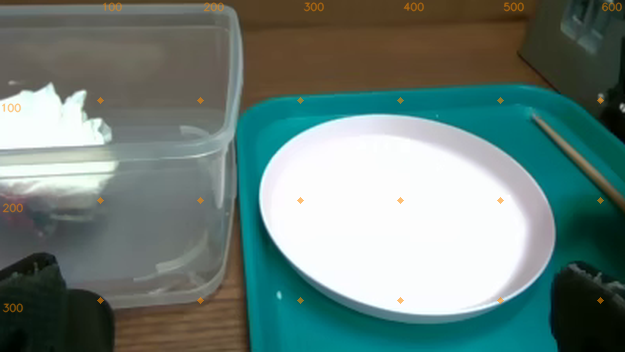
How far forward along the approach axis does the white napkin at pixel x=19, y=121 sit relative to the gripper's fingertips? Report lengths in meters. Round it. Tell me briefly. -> Still 0.22 m.
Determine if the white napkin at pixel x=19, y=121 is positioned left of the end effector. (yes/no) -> Yes
